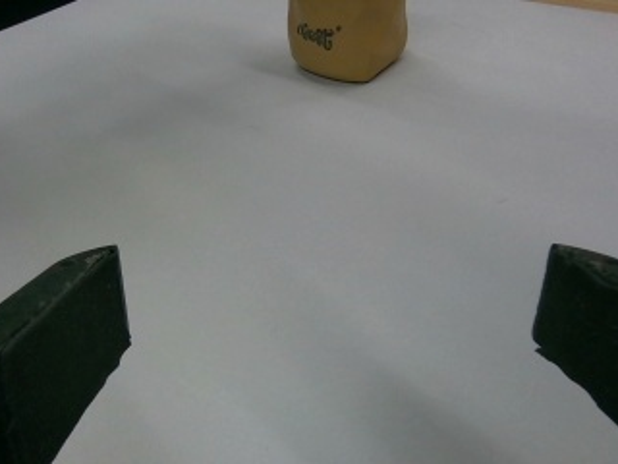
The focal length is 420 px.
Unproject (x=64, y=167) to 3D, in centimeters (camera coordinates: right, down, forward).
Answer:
(-16.3, -4.3, 27.2)

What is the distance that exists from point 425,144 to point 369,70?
8.1 cm

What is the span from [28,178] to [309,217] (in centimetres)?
19.8

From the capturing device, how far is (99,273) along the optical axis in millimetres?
78

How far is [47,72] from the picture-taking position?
38.9 cm

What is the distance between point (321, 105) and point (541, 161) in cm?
13.5

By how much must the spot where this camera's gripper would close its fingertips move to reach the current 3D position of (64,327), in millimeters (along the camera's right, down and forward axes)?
(-44, 9, -45)

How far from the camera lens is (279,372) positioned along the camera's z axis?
15.6cm

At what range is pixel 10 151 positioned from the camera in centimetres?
29.6

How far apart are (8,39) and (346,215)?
1.654 ft

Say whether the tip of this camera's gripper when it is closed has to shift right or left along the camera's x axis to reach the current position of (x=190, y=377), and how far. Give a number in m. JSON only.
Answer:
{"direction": "left", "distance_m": 0.049}

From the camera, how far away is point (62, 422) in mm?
68

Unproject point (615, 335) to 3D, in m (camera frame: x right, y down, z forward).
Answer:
(0.052, 0.018, 0.074)

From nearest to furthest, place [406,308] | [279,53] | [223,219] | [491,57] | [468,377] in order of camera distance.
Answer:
[468,377] → [406,308] → [223,219] → [491,57] → [279,53]

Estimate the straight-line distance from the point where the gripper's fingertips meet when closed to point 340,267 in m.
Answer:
0.074

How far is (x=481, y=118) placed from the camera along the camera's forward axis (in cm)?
24.6

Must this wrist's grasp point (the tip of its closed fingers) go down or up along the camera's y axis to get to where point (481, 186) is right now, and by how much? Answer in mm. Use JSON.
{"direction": "up", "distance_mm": 29}

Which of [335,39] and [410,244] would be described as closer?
[410,244]

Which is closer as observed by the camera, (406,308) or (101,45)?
(406,308)

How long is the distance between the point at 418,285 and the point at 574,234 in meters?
0.071

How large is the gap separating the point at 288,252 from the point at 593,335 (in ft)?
0.435

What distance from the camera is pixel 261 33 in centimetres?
37.5

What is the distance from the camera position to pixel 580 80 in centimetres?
25.8

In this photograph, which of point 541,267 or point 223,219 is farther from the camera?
point 223,219

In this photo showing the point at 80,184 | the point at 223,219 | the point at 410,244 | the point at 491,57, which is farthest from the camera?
the point at 491,57

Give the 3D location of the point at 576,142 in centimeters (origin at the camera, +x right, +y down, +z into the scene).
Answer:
(13.8, -4.6, 22.1)

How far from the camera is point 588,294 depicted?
0.078 meters
